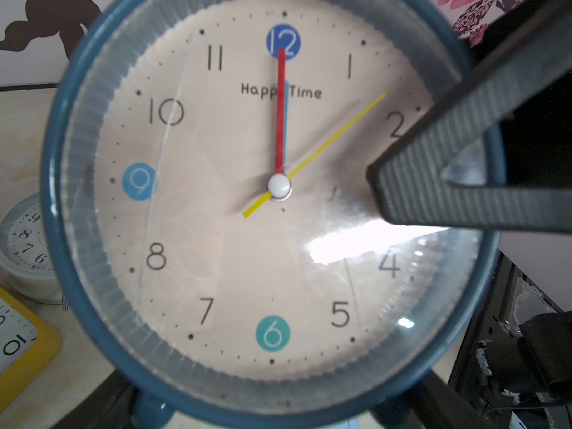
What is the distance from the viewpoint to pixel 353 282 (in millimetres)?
81

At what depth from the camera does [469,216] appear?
61 mm

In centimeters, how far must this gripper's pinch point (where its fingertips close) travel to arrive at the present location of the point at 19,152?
42.3

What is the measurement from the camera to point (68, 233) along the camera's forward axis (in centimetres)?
6.4

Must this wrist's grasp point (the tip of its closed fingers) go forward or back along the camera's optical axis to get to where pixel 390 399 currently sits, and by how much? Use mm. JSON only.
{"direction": "back", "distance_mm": 23}

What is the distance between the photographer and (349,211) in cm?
8.1

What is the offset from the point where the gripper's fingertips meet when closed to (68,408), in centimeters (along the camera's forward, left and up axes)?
(10.7, 18.6, -11.4)

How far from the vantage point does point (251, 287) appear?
8.0 cm

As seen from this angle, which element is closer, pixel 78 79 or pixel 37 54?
pixel 78 79

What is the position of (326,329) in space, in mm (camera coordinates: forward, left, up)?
(82, -13, -35)

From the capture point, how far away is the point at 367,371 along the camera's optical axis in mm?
77

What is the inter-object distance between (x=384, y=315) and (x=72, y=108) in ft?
0.38

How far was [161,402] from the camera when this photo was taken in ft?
0.22

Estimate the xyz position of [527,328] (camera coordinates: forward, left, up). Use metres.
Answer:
(0.366, -0.334, -0.148)

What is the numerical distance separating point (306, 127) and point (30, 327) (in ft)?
0.95

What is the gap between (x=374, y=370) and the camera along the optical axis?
0.251 ft

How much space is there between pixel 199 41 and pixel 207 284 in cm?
8.1

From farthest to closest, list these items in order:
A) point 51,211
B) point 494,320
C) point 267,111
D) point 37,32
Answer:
point 494,320 > point 37,32 > point 267,111 > point 51,211

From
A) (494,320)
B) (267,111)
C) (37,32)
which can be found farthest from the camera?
(494,320)

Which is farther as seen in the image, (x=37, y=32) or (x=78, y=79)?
(x=37, y=32)

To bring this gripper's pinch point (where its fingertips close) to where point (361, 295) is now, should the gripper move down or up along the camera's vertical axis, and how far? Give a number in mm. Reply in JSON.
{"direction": "up", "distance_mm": 22}

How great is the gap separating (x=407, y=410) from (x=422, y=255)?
0.133 feet

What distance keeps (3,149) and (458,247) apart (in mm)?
484

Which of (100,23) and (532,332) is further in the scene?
(532,332)

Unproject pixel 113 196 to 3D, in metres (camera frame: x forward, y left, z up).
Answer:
(0.076, 0.058, 0.006)

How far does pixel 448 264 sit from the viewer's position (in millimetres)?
79

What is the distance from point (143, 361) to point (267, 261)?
0.146 feet
